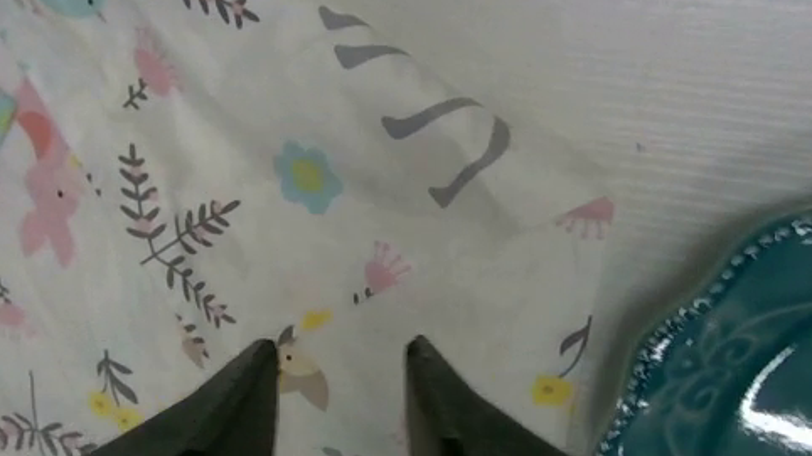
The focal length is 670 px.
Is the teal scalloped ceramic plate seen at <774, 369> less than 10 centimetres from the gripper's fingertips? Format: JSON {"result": false}
